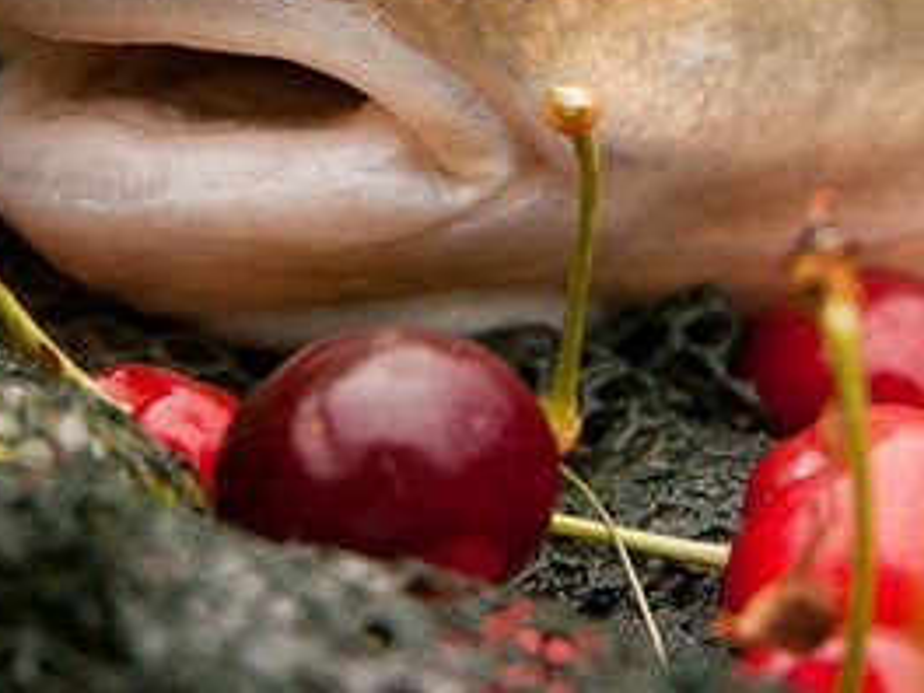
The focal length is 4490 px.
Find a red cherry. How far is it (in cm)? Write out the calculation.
Location: (393, 453)
Endpoints: (229, 435), (554, 470)
Apparent span = √((554 - 229)² + (470 - 435)²) = 327 px
Real span ≈ 2.0 cm
Distance from the camera = focal length · real span / apparent span = 4490 · 2.0 / 327 = 27.5 cm
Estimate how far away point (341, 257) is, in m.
0.321
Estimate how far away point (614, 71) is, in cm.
32.2
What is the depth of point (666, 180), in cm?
32.9
